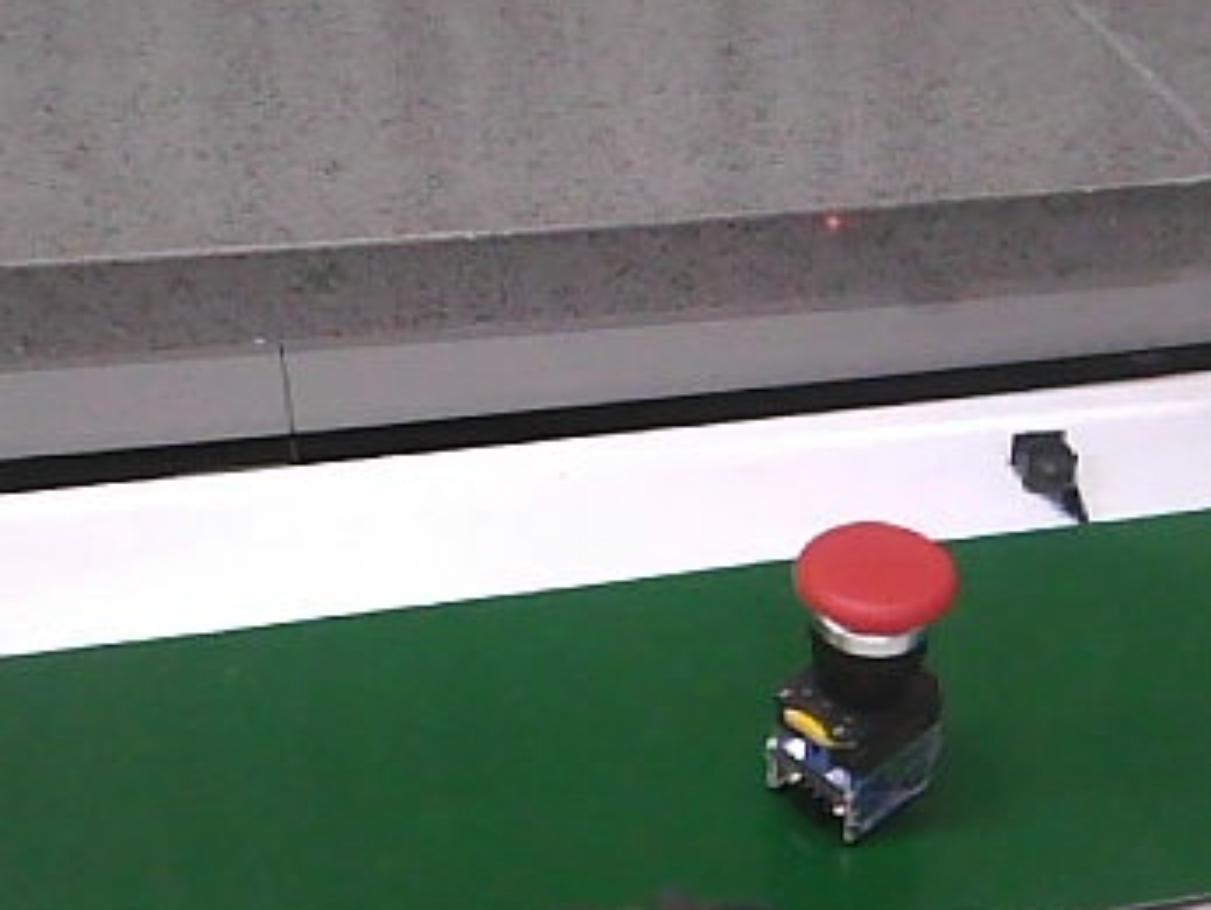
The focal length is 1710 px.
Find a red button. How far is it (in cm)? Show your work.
Position in the image: (880, 582)
Edges: (798, 559), (954, 598)
Size in the image = sqrt((954 - 798)^2 + (598 - 559)^2) = 161 px
True size ≈ 3.7 cm
Distance from the camera = focal length * true size / size in the image = 1710 * 3.7 / 161 = 39.3 cm
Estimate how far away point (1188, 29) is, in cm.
77.3
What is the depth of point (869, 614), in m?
0.388
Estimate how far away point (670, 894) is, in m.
0.423
